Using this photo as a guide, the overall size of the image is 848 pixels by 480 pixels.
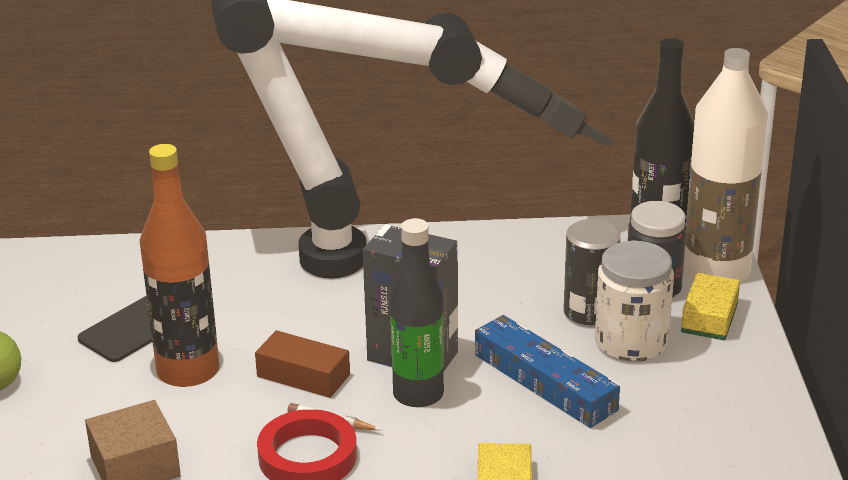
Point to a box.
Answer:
(547, 371)

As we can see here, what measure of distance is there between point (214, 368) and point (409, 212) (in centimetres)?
152.3

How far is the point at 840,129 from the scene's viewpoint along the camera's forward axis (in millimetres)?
2019

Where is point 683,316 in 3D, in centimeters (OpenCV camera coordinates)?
(31.8, 9.4, 202.4)

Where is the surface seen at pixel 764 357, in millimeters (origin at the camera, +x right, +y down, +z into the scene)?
(411, 142, 1993)

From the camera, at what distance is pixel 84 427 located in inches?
74.83

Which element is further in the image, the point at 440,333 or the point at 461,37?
the point at 461,37

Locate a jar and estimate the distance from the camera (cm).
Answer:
[634, 301], 193.5 cm

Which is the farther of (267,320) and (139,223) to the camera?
(139,223)

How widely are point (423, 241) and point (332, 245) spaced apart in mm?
343

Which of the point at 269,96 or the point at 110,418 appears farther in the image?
the point at 269,96

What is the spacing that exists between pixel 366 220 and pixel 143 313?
1.393 metres

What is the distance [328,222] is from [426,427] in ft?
1.133

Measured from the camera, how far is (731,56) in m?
1.983

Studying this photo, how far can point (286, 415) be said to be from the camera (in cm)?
187.5

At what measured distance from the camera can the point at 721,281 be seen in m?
2.067

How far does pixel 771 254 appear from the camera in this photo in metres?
3.311

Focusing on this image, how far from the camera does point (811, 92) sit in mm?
2144

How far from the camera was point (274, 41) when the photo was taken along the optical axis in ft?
6.511
